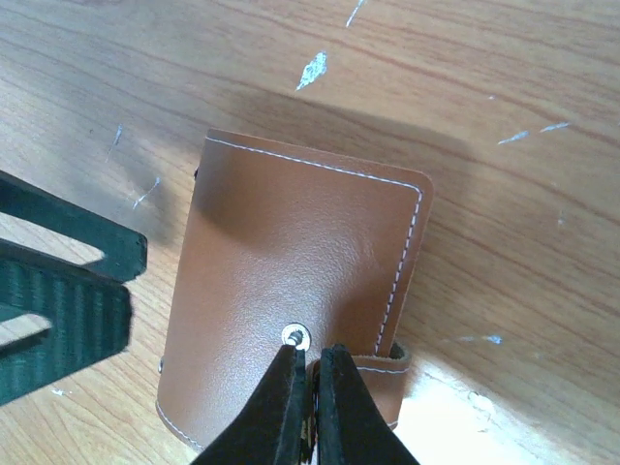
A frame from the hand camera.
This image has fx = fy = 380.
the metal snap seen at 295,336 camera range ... 10.5 cm.
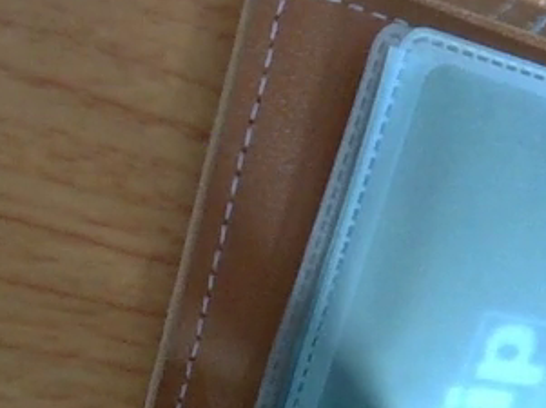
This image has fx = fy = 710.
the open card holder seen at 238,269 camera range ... 8.6 cm.
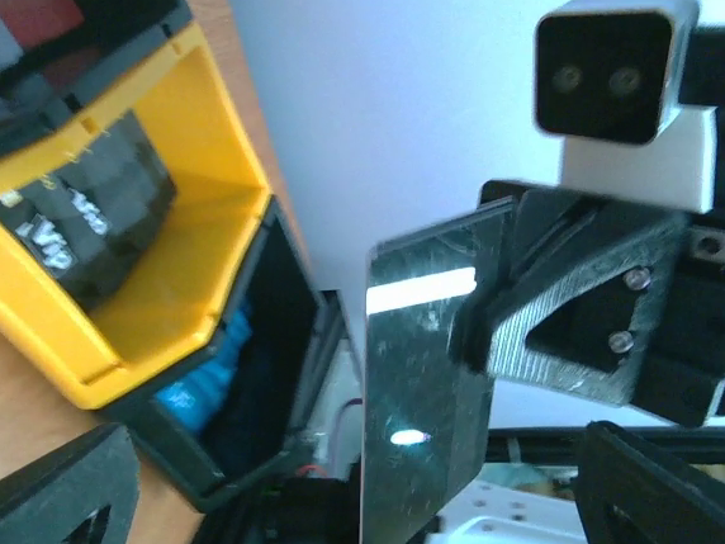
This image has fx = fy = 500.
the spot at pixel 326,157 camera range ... 59.9 cm.
